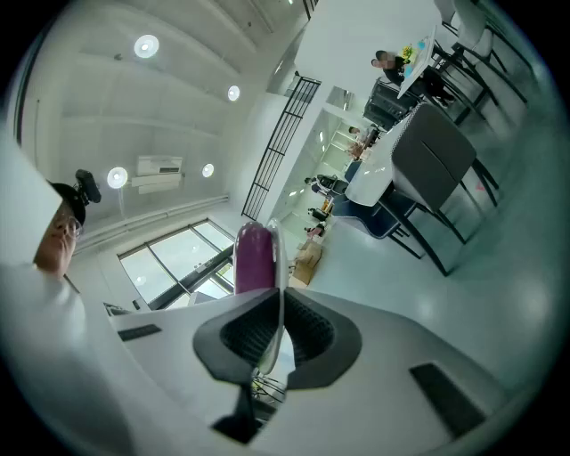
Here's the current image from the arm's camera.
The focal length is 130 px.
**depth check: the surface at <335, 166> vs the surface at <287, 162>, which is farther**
The surface at <335, 166>.

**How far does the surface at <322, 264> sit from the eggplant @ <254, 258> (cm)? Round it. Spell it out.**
Four hundred twenty-five centimetres.

